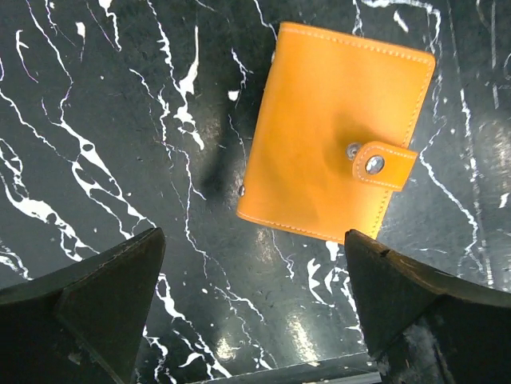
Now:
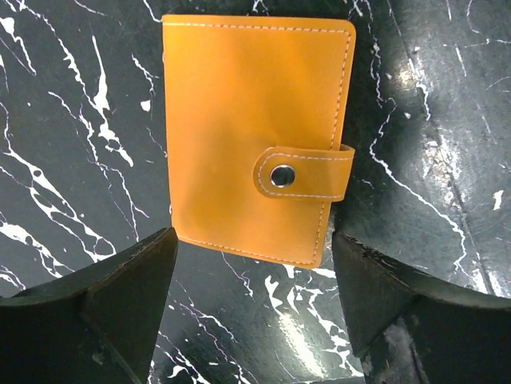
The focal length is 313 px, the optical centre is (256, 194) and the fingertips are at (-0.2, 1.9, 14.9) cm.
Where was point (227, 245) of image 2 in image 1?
[294, 225]
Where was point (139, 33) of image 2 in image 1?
[244, 32]
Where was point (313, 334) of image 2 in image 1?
[341, 312]
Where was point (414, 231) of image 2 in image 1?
[441, 222]
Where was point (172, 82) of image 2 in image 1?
[280, 78]
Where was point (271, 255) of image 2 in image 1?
[334, 236]
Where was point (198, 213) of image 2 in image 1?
[272, 195]
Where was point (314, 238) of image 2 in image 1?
[373, 221]
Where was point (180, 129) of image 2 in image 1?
[276, 119]
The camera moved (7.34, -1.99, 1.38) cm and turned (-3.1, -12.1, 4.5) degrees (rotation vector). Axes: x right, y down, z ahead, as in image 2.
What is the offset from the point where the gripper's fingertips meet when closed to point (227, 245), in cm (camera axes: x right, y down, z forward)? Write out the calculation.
In image 1: (294, 225)
Lens distortion: small
With the camera's turn undone = (294, 225) rotated by (3.1, 12.1, -4.5) degrees = (365, 203)
Disparity in x = 365 - 227 = 138 px
Pixels from centre = 365 - 256 = 109 px
Depth = (focal length * move right - pixels from centre * move ahead) / disparity = (313 * 7.34 - 109 * 1.38) / 138 = (2297.42 - 150.42) / 138 = 2147 / 138 = 15.6 cm
Right of the camera = (x - centre x) * depth / focal length = (227 - 256) * 15.6 / 313 = -1.4 cm
Down from the camera = (y - centre y) * depth / focal length = (245 - 194) * 15.6 / 313 = 2.5 cm
From the fingertips = (right, down, depth) - fingertips = (-1.4, 2.5, 15.6) - (-0.2, 1.9, 14.9) = (-1.2, 0.6, 0.7) cm
Between the fingers? yes
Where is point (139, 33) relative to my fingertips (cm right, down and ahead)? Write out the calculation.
In image 1: (244, 32)
Lens distortion: small
With the camera's turn undone = (244, 32) rotated by (3.1, 12.1, -4.5) degrees = (297, 7)
Disparity in x = 297 - 139 = 158 px
Pixels from centre = 297 - 256 = 41 px
Depth = (focal length * move right - pixels from centre * move ahead) / disparity = (313 * 7.34 - 41 * 1.38) / 158 = (2297.42 - 56.58) / 158 = 2240.84 / 158 = 14.2 cm
Right of the camera = (x - centre x) * depth / focal length = (139 - 256) * 14.2 / 313 = -5.3 cm
Down from the camera = (y - centre y) * depth / focal length = (33 - 194) * 14.2 / 313 = -7.3 cm
From the fingertips = (right, down, depth) - fingertips = (-5.3, -7.3, 14.2) - (-0.2, 1.9, 14.9) = (-5.1, -9.2, -0.7) cm
Between the fingers? no
